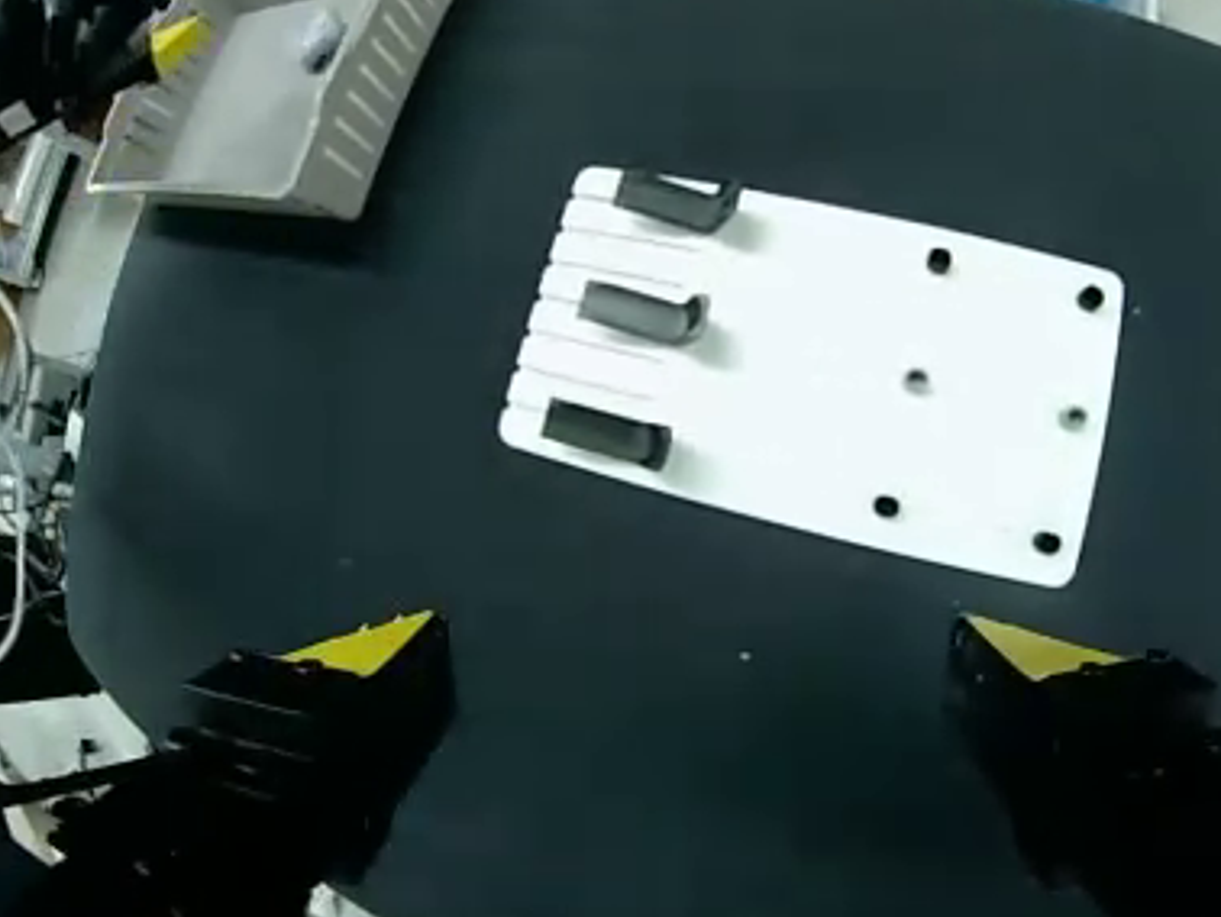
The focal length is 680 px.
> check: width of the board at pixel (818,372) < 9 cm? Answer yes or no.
no
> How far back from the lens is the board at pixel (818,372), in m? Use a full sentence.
The distance between the lens and the board at pixel (818,372) is 0.323 m.
